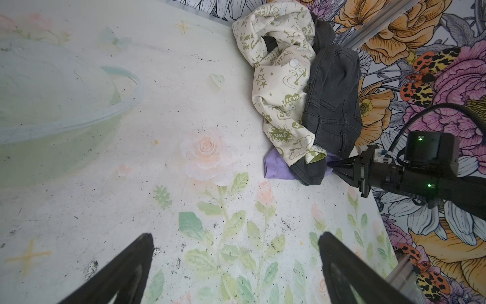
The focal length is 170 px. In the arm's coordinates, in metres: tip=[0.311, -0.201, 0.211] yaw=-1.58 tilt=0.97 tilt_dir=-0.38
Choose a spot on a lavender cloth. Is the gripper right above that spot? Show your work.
Lavender cloth: at (277, 170)
Where the gripper would land: (171, 234)
Gap right in the picture ≈ 0.209 m
Gap up in the picture ≈ 0.117 m
Picture right, in the arm's axes = (cos(yaw), sin(yaw)) = (cos(-1.58), sin(-1.58)) = (-0.009, -1.000)
Picture up, in the arm's axes = (-sin(yaw), cos(yaw)) = (1.000, -0.009)
Move = gap right × picture right + gap up × picture up = 0.209 × (-0.009, -1.000) + 0.117 × (1.000, -0.009) = (0.115, -0.210) m
New position = tip + move = (0.311, -0.201) + (0.115, -0.210) = (0.426, -0.411) m
Distance to move = √(0.115² + (-0.210)²) = 0.239 m
Lined up (within 0.02 m)? 0.239 ≥ 0.02, so no
